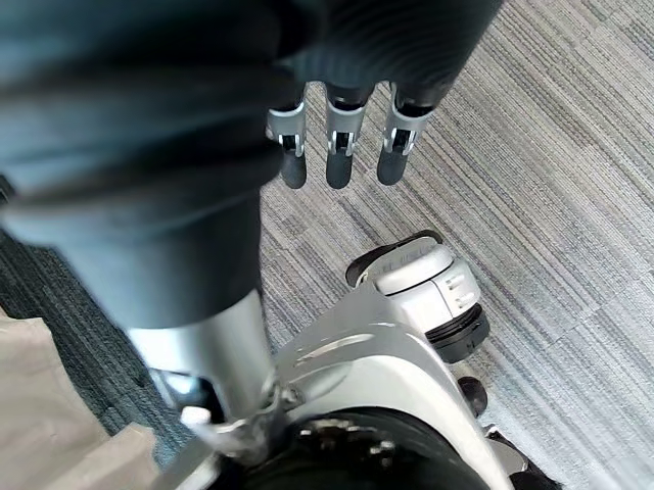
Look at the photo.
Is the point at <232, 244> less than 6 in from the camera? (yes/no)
yes

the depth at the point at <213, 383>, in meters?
It's roughly 0.087 m from the lens.

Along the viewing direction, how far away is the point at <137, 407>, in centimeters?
Close to 64.4 cm.

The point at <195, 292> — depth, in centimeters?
Roughly 7.5 cm.

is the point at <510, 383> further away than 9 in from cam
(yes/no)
yes

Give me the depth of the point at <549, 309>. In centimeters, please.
Close to 58.0 cm.

